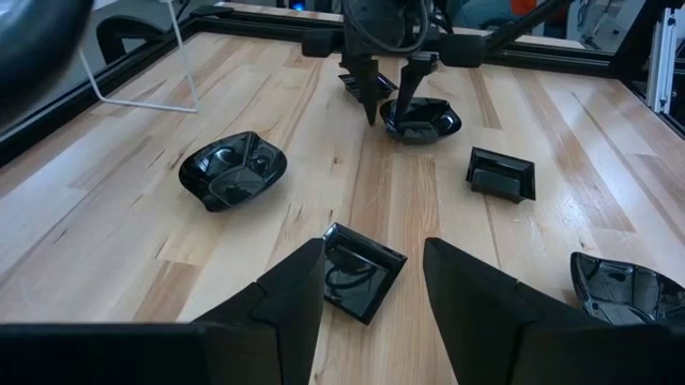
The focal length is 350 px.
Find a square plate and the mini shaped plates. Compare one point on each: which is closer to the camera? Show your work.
Square plate: pixel (359, 271), depth ≈ 24.8 cm
Mini shaped plates: pixel (233, 172), depth ≈ 29.7 cm
Compare the depths: 24.8 < 29.7
Closer to the camera: square plate
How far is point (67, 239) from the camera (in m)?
0.263
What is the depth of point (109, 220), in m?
0.279
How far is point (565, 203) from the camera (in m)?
0.327
